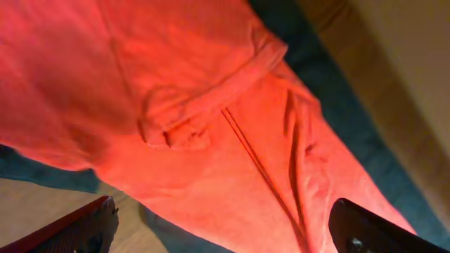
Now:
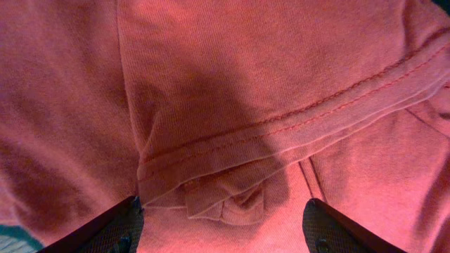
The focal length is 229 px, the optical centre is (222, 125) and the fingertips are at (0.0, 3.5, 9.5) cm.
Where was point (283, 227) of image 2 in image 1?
[221, 147]
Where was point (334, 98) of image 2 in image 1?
[228, 78]
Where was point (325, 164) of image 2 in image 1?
[233, 109]
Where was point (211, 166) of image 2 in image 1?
[180, 119]
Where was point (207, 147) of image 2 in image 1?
[176, 111]
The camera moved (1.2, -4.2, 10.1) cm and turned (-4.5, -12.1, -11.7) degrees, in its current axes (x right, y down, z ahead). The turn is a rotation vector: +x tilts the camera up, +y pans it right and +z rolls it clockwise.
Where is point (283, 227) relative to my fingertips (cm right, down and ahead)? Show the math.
Same point in image 1: (221, 147)
Lens distortion: small
Without the rotation = (221, 147) rotated by (4.5, 12.1, 11.7) degrees = (267, 134)
Disparity in y = 134 - 227 = -93 px
Pixels from centre = 134 - 125 = 9 px
Depth = (focal length × move down - pixels from centre × move ahead) / disparity = (229 × (-4.2) - 9 × 10.1) / (-93) = (-961.8 - 90.9) / (-93) = -1052.7 / (-93) = 11.3 cm
Right of the camera = (x - centre x) × depth / focal length = (283 - 222) × 11.3 / 229 = 3.0 cm
Down from the camera = (y - centre y) × depth / focal length = (227 - 125) × 11.3 / 229 = 5.0 cm
From the fingertips = (right, down, depth) - fingertips = (3.0, 5.0, 11.3) - (0.0, 3.5, 9.5) = (3.0, 1.5, 1.8) cm
Would closing now pinch that exact spot? no
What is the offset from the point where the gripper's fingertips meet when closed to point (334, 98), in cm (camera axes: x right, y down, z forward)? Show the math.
Same point in image 1: (228, 78)
Lens distortion: small
Without the rotation = (228, 78) rotated by (4.5, 12.1, 11.7) degrees = (290, 64)
Disparity in x = 290 - 334 = -44 px
Pixels from centre = 290 - 222 = 68 px
Depth = (focal length × move right - pixels from centre × move ahead) / disparity = (229 × 1.2 - 68 × 10.1) / (-44) = (274.8 - 686.8) / (-44) = -412 / (-44) = 9.4 cm
Right of the camera = (x - centre x) × depth / focal length = (334 - 222) × 9.4 / 229 = 4.6 cm
Down from the camera = (y - centre y) × depth / focal length = (98 - 125) × 9.4 / 229 = -1.1 cm
From the fingertips = (right, down, depth) - fingertips = (4.6, -1.1, 9.4) - (0.0, 3.5, 9.5) = (4.6, -4.6, -0.1) cm
Would closing now pinch that exact spot? no
